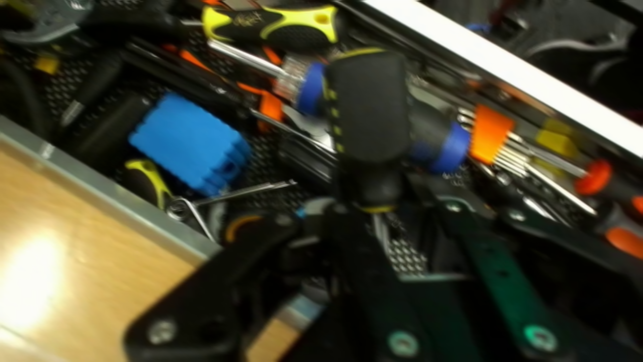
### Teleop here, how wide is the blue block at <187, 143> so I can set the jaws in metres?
0.056

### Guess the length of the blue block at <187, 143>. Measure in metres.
0.084

